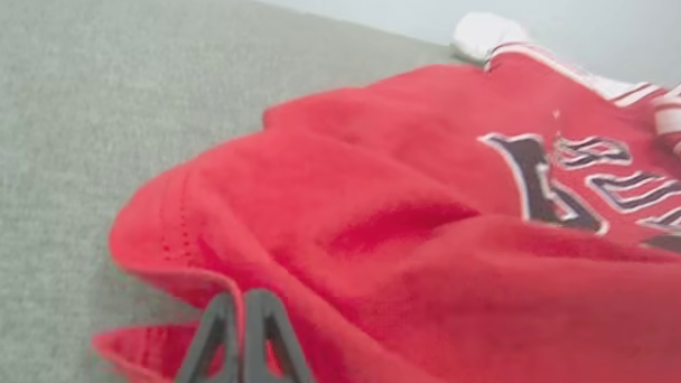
Input: If I'm looking through this camera, how far away is the surface at <351, 357>?
Output: 4.7 inches
Input: How far is the surface at <248, 165> from the surface at <503, 267>?
Output: 3.0 inches
Input: Which lies at the greater depth: the surface at <407, 16> or the surface at <248, 165>?
Output: the surface at <407, 16>
Input: Tell which is farther away: the surface at <537, 314> or the surface at <300, 1>.
Output: the surface at <300, 1>
Input: Could you tell me how far apart the surface at <351, 357> and the surface at <300, 1> really are?
Output: 20.5 inches
Input: Which lies at a shorter distance from the camera: the surface at <133, 54> or the surface at <503, 267>?
Output: the surface at <503, 267>
